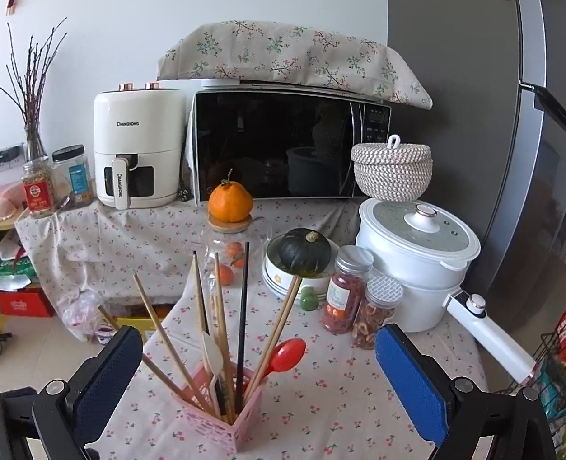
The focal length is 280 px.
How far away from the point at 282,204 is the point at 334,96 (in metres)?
0.287

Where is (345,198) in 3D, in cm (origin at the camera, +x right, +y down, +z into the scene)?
(16.5, -8.5, 72.2)

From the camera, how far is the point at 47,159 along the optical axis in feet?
1.654

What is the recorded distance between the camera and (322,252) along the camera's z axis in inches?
19.66

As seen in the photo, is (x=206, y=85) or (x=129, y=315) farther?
(x=129, y=315)

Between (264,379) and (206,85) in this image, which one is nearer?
(264,379)

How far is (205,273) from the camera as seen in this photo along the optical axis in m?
0.546

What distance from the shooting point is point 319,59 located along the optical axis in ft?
1.588

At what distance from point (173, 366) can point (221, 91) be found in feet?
1.615

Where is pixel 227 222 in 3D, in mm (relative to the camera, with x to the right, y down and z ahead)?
(-99, -15, 498)

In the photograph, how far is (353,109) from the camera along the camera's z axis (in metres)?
0.564

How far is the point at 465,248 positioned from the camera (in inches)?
15.21

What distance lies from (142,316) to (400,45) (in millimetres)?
1148

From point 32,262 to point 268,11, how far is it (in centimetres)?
101.8

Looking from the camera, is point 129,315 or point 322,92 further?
point 129,315

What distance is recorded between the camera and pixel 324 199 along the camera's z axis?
2.327 feet

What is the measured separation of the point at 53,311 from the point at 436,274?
44.54 inches

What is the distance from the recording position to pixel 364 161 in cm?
48.8

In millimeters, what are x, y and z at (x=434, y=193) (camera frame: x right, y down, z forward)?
(425, -106, 692)

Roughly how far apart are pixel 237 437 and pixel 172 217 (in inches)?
20.37

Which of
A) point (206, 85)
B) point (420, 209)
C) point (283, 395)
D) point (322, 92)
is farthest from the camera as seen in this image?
point (322, 92)

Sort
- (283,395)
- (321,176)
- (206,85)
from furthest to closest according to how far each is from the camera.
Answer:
1. (321,176)
2. (206,85)
3. (283,395)

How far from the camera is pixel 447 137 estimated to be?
61.7cm
